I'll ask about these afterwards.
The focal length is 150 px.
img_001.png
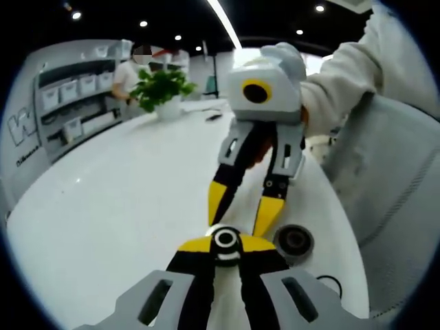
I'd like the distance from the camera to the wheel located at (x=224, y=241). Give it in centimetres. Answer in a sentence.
Along the camera's viewing axis, the wheel located at (x=224, y=241) is 12.0 cm out.
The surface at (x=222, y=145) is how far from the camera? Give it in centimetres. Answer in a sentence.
The distance from the camera to the surface at (x=222, y=145) is 16.9 cm.
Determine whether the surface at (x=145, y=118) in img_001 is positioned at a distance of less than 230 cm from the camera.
Yes.
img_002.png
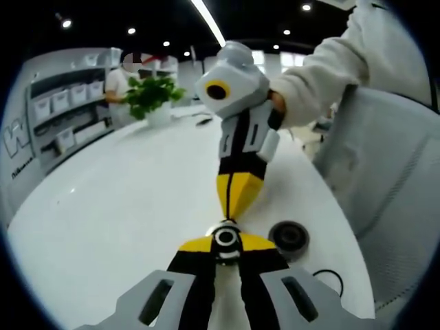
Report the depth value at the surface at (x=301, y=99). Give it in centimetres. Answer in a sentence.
The z-distance from the camera to the surface at (x=301, y=99) is 18.7 cm.
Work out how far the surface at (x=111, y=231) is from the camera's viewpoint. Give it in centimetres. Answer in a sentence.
From the lens, the surface at (x=111, y=231) is about 14.4 cm away.
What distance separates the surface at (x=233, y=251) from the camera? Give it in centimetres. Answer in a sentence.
The range from the camera to the surface at (x=233, y=251) is 11.1 cm.
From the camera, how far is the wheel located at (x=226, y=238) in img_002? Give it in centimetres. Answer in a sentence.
The wheel located at (x=226, y=238) in img_002 sits 12.3 cm from the camera.
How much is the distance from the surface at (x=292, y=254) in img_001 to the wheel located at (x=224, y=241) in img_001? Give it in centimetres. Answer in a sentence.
Between the surface at (x=292, y=254) in img_001 and the wheel located at (x=224, y=241) in img_001, the distance is 6.2 cm.
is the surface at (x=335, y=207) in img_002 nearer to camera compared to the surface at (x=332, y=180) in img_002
Yes.
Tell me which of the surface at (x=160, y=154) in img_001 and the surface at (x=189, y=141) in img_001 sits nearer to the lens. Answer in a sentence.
Looking at the surface at (x=160, y=154) in img_001 and the surface at (x=189, y=141) in img_001, the camera sits closer to the surface at (x=160, y=154) in img_001.
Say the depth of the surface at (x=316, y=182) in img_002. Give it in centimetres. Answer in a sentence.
In camera coordinates, the surface at (x=316, y=182) in img_002 has a depth of 20.8 cm.
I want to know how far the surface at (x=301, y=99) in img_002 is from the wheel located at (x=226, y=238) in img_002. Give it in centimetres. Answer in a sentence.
Going straight from the surface at (x=301, y=99) in img_002 to the wheel located at (x=226, y=238) in img_002 covers 21.9 cm.
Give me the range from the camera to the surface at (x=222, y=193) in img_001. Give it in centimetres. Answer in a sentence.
Looking through the camera, the surface at (x=222, y=193) in img_001 is about 14.9 cm away.
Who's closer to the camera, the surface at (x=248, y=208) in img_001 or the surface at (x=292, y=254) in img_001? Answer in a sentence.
Of the surface at (x=248, y=208) in img_001 and the surface at (x=292, y=254) in img_001, the shallower in depth is the surface at (x=292, y=254) in img_001.
